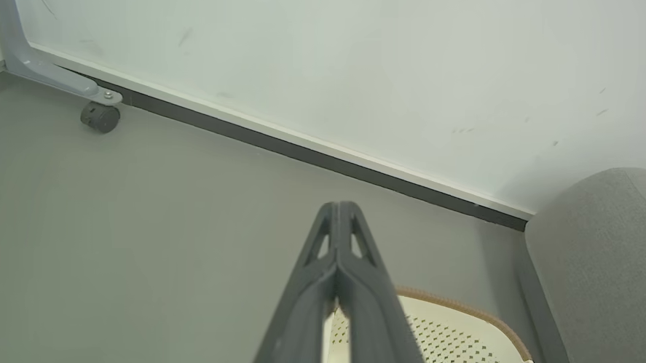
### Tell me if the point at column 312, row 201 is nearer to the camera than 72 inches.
Yes.

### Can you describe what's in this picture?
A gripper points over a grey floor towards a scuffed white wall or panel, with a cream perforated container below, a rounded grey fabric object on the right and a wheel on a grey leg at the upper left.

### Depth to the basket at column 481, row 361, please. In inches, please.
~19.8 inches.

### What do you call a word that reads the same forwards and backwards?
A palindrome

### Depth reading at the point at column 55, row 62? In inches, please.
~27.5 inches.

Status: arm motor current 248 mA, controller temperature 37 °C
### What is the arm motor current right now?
The arm motor current is 248 mA.

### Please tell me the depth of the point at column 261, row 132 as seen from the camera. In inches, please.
~29.8 inches.

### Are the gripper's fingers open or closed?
The gripper's fingers are closed, with their tips together.

